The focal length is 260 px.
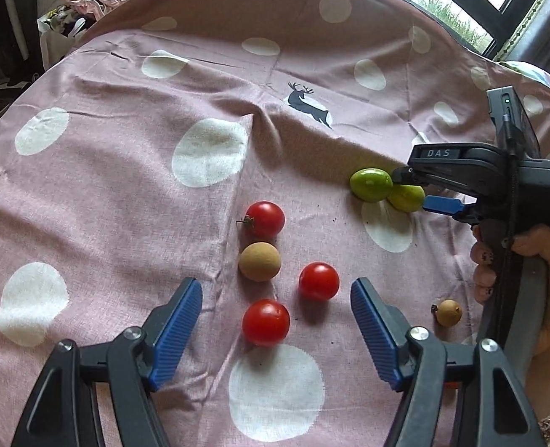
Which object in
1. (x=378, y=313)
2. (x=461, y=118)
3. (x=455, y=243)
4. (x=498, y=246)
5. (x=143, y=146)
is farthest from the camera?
(x=461, y=118)

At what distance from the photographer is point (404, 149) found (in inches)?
12.35

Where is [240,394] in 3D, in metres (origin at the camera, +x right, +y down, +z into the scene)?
(-0.022, 0.104, 0.132)

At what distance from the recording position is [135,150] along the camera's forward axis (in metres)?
0.193

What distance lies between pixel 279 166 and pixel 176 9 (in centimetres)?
42.0

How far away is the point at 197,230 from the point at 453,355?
0.150m

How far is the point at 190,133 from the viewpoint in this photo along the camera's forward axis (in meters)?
0.203

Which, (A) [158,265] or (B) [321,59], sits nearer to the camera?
(A) [158,265]

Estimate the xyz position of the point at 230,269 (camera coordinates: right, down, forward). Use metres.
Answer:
(-0.028, 0.029, 0.161)

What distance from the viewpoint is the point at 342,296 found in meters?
0.190

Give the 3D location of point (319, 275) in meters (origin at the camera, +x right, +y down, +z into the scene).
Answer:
(0.030, 0.035, 0.170)

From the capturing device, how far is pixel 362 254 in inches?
8.58

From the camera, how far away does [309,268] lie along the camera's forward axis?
0.572ft

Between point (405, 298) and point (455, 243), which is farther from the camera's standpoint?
point (455, 243)

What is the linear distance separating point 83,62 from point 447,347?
0.450 m

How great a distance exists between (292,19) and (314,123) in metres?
0.312

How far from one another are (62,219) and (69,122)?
11.9cm

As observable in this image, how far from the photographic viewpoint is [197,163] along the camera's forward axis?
0.631 ft

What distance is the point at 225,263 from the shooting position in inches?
6.09

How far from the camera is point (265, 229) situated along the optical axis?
0.184 metres

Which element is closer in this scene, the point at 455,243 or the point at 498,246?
the point at 498,246

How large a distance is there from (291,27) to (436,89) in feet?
1.070

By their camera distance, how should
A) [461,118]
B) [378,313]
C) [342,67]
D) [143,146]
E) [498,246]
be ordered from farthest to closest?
[461,118] → [342,67] → [143,146] → [498,246] → [378,313]
